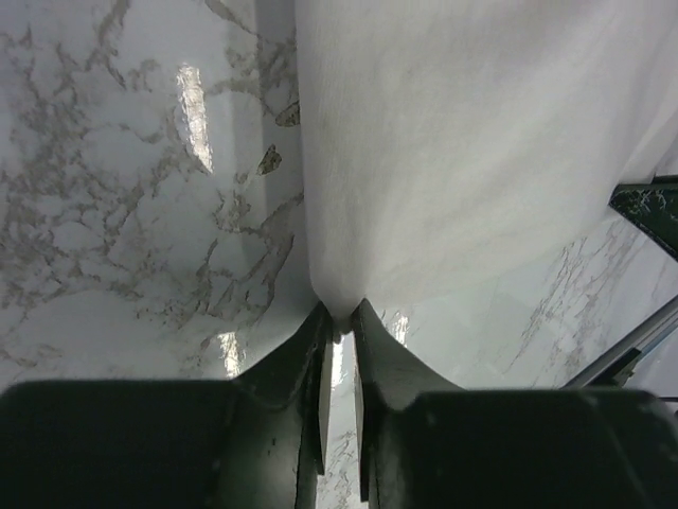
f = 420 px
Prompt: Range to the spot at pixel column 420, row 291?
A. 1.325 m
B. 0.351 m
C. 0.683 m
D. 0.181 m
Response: D

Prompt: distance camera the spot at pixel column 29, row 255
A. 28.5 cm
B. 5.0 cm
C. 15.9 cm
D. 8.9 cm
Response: D

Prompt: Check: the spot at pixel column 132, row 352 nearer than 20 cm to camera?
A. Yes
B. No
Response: A

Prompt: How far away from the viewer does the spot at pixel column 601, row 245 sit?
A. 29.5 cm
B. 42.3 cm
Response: A

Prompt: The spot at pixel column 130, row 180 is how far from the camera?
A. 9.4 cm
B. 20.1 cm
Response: A

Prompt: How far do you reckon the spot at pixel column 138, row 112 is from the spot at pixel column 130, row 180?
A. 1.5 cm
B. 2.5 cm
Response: A

